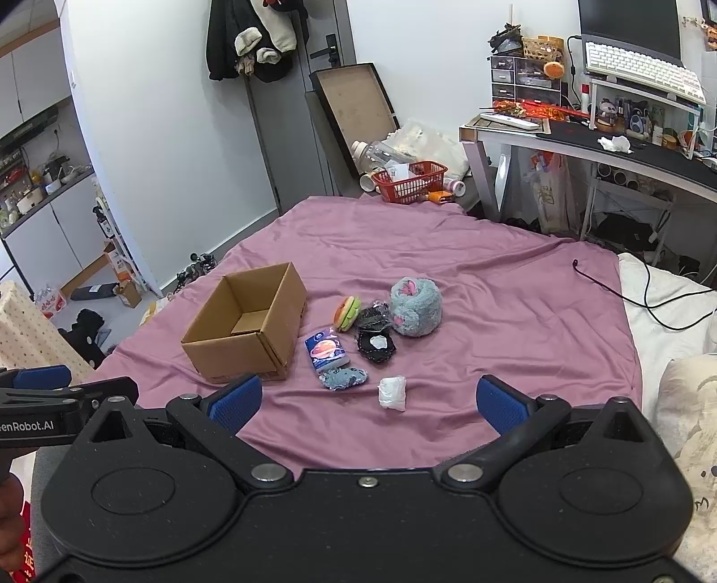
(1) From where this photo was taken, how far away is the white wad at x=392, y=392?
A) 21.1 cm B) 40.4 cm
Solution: B
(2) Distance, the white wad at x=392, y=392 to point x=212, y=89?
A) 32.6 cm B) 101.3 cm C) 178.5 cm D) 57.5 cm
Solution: C
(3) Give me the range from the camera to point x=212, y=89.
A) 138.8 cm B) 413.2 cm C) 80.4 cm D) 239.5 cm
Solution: A
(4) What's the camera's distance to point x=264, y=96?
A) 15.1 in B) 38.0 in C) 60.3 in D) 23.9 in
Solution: C
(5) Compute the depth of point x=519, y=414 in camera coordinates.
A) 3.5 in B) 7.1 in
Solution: A
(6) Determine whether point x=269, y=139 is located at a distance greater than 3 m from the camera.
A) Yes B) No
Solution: B
